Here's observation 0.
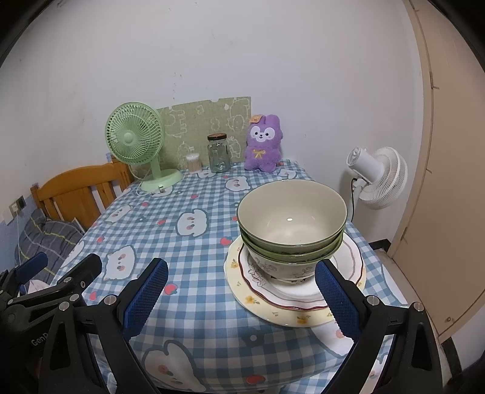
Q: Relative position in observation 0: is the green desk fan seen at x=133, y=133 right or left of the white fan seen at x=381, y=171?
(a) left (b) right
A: (a)
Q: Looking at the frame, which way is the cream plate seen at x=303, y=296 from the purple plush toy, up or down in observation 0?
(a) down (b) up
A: (a)
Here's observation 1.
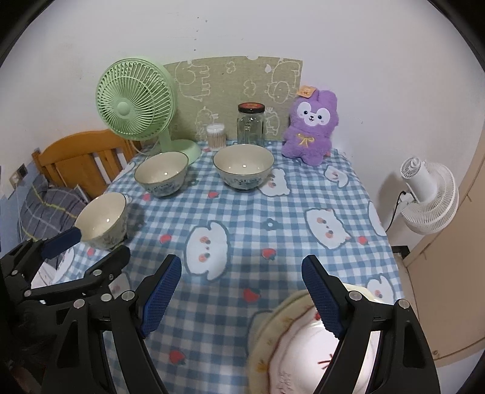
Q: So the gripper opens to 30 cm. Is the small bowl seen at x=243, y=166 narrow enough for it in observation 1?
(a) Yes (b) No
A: (a)
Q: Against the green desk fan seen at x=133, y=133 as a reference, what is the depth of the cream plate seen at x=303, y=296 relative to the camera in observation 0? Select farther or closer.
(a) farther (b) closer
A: (b)
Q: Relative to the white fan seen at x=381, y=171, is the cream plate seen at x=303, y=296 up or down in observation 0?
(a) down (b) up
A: (a)
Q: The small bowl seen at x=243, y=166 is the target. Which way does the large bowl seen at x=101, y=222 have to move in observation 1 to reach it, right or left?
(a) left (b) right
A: (b)
